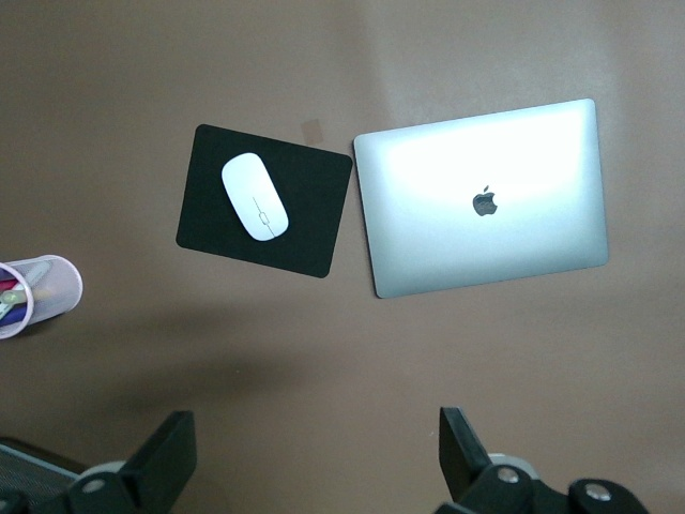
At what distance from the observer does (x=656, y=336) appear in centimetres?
54.5

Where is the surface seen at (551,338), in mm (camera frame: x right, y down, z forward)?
(274, 103, 549)

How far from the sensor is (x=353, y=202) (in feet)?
1.754

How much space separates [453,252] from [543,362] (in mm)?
195

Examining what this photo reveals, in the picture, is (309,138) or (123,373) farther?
(123,373)

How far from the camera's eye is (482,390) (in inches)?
22.00

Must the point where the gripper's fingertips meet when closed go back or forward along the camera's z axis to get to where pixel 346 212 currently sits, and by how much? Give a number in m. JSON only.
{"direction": "forward", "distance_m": 0.372}

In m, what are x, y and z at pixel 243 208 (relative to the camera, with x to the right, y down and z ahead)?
(-0.127, -0.066, 0.516)

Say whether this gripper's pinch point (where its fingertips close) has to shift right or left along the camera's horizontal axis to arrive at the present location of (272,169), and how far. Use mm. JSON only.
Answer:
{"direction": "left", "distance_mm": 84}

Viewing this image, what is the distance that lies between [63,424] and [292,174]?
1.563 ft

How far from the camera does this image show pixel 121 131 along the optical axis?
530 mm

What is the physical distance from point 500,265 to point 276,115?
0.344 m

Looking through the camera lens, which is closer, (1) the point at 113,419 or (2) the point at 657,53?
(2) the point at 657,53

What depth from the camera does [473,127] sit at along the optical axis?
51.6cm

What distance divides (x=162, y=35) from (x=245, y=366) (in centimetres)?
43.9

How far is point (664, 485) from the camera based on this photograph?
22.35 inches

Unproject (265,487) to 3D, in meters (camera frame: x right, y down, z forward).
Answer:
(-0.113, 0.320, 0.583)

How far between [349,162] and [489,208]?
0.615ft

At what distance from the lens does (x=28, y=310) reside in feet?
1.517

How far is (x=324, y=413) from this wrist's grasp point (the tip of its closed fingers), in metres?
0.430

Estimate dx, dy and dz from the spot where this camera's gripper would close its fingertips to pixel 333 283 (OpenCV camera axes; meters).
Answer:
(-0.006, -0.034, 0.383)

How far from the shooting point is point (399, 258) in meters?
0.536

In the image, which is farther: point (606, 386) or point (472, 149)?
point (606, 386)

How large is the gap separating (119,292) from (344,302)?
0.303 meters

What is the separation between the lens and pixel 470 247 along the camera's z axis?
0.532m
